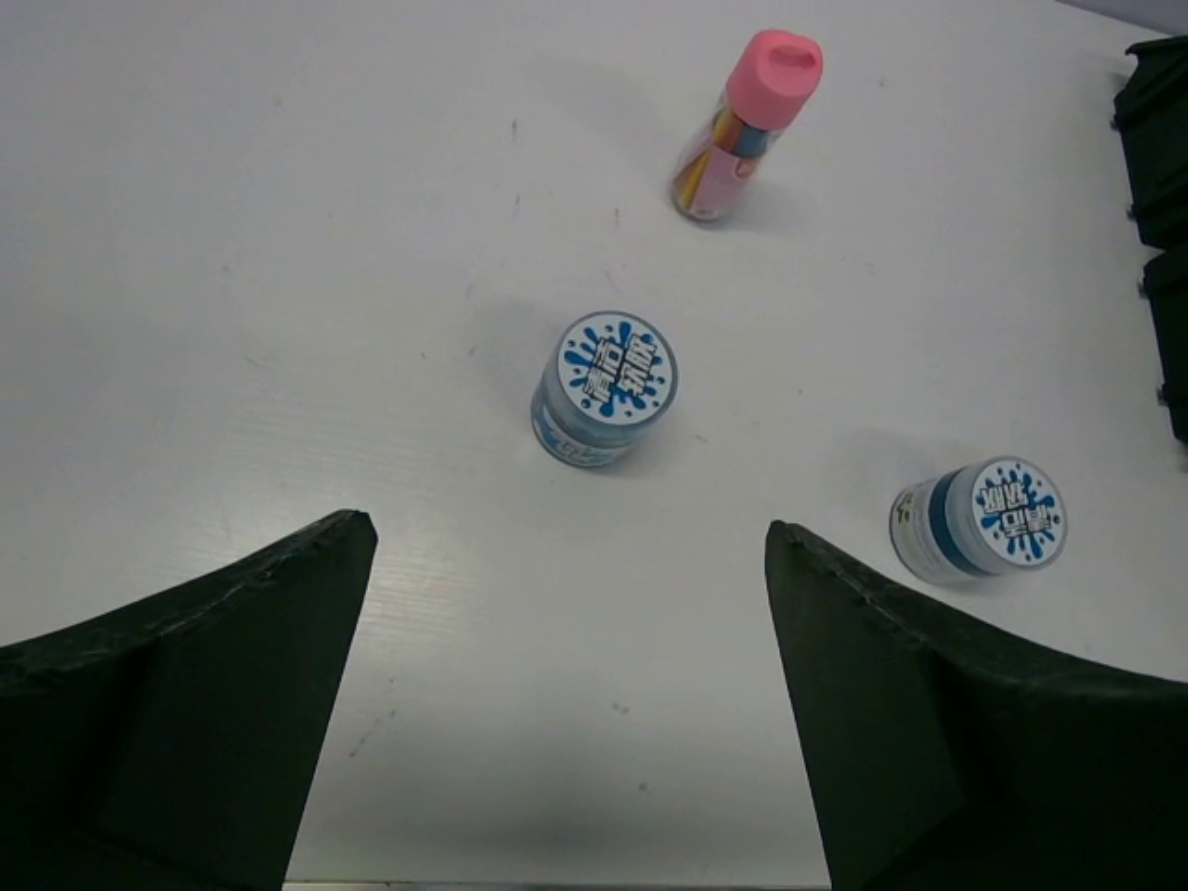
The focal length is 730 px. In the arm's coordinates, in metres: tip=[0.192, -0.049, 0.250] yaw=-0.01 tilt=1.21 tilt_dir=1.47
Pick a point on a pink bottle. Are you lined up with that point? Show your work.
Pink bottle: pixel (747, 125)
Where the gripper would land if lowered straight down: (463, 626)
Gap right in the image ≈ 0.125 m
Gap up in the image ≈ 0.260 m
Image right, in the arm's axes = (cos(yaw), sin(yaw)) = (cos(-0.01), sin(-0.01)) = (1.000, -0.010)
Image up, in the arm's axes = (-sin(yaw), cos(yaw)) = (0.010, 1.000)
Move = gap right × image right + gap up × image up = 0.125 × (1.000, -0.010) + 0.260 × (0.010, 1.000) = (0.128, 0.259) m
Goal = tip + move = (0.192, -0.049) + (0.128, 0.259) = (0.320, 0.210) m
Distance to move = √(0.128² + 0.259²) = 0.289 m
Lined up (within 0.02 m)? 0.289 ≥ 0.02, so no
